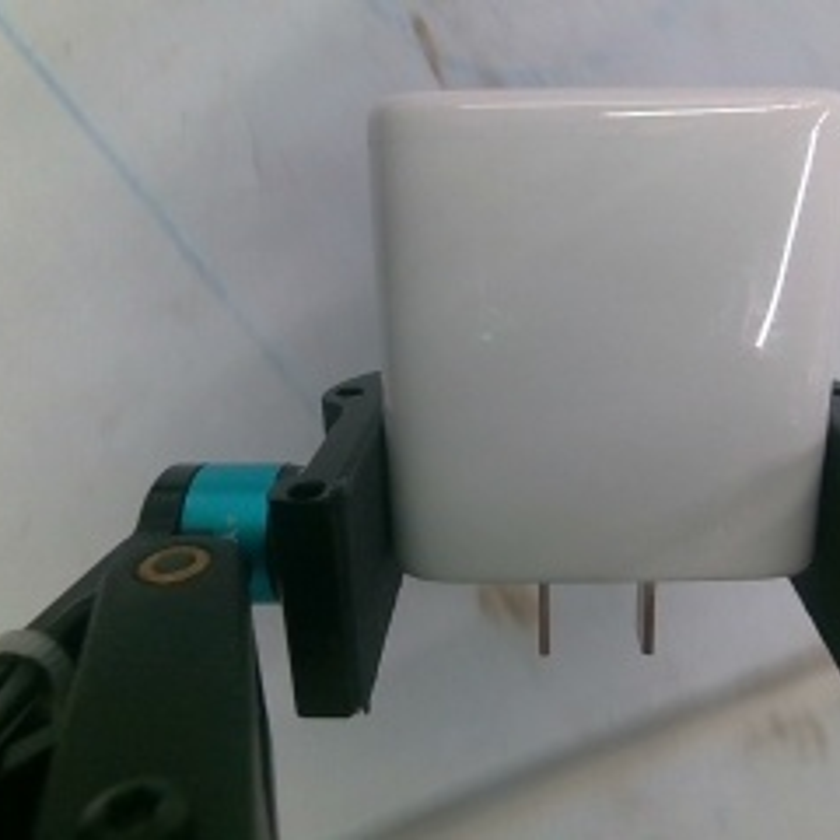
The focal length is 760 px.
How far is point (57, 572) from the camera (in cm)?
16.2
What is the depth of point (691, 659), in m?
0.16
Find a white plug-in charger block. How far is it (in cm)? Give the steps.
Location: (610, 222)
Edges: (612, 92), (612, 579)
Span in pixels = 579 − 92 = 487 px
Real span ≈ 5.5 cm
Depth = focal length × real span / span in pixels = 760 × 5.5 / 487 = 8.6 cm
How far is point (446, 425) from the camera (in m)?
0.09
